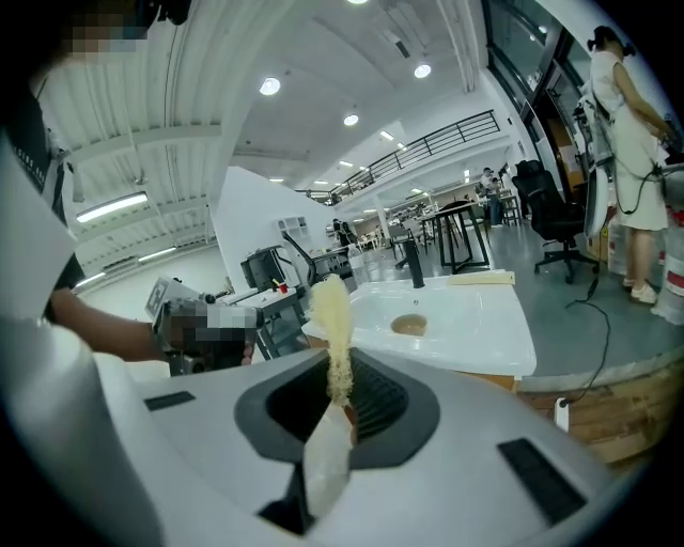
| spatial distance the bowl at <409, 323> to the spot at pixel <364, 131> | 7.27 meters |
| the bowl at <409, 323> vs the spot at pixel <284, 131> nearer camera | the bowl at <409, 323> |
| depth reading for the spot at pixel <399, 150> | 5.13 meters |
